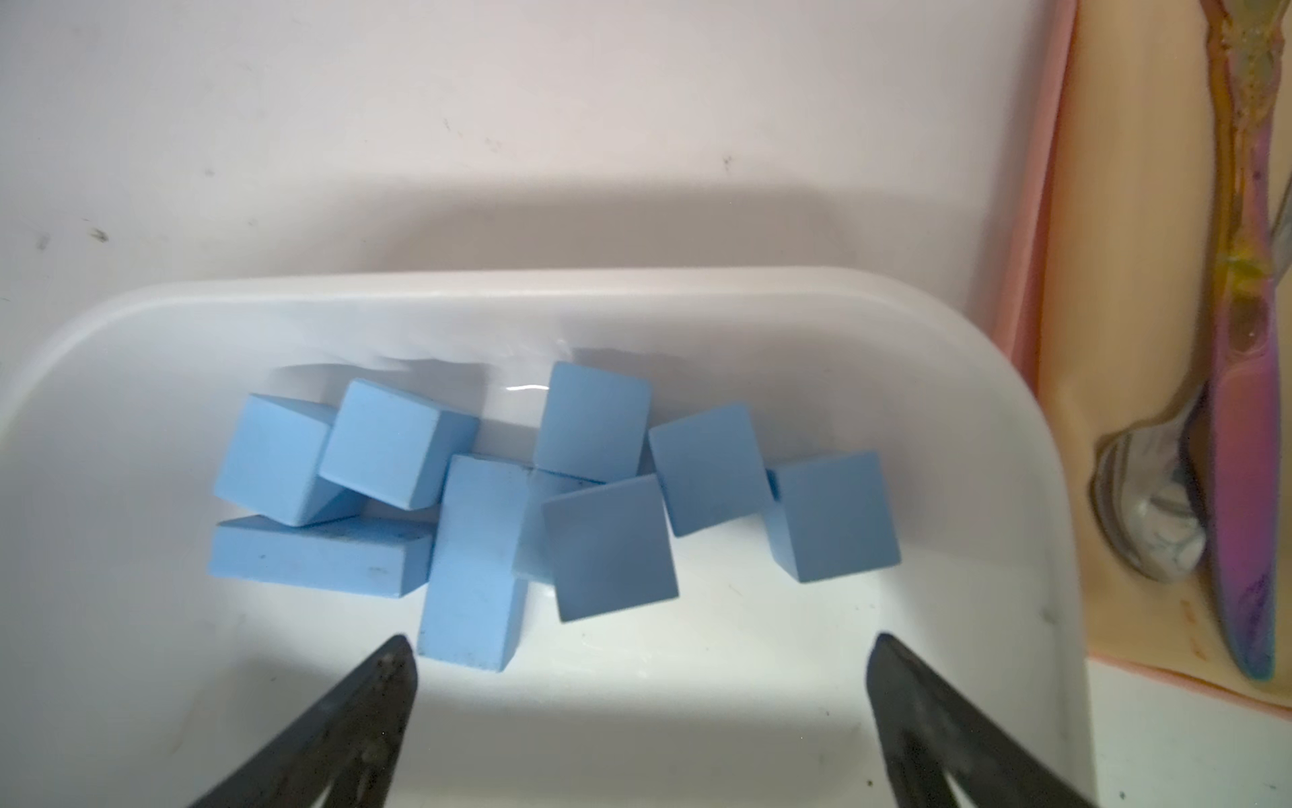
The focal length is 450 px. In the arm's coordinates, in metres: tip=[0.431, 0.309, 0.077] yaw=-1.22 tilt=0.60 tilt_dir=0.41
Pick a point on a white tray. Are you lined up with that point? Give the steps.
White tray: pixel (490, 286)
Going straight down, the gripper lands at: (652, 583)
Error right in the image ≈ -0.038 m
Error up in the image ≈ 0.077 m
Image right, in the arm's axes = (cos(yaw), sin(yaw)) = (cos(-1.22), sin(-1.22)) = (0.344, -0.939)
Image up, in the arm's axes = (-sin(yaw), cos(yaw)) = (0.939, 0.344)
Move = error right × image right + error up × image up = -0.038 × (0.344, -0.939) + 0.077 × (0.939, 0.344) = (0.059, 0.062) m
Target = tip + move = (0.431, 0.309) + (0.059, 0.062) = (0.490, 0.371) m
Distance to move = √(0.059² + 0.062²) = 0.086 m
Lined up (within 0.02 m)? 0.086 ≥ 0.02, so no
